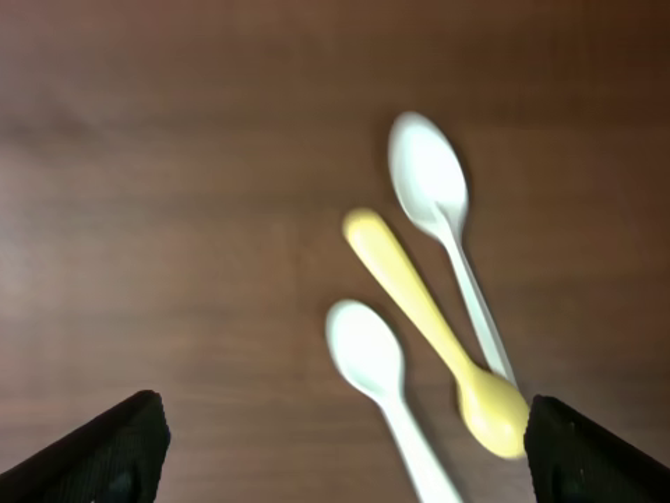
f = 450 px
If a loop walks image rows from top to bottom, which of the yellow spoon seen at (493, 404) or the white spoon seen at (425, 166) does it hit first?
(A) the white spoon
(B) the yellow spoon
(A) the white spoon
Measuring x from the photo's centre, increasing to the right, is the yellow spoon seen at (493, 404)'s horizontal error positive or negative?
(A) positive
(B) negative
(A) positive
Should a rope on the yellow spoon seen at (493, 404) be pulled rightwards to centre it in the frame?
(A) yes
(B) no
(B) no
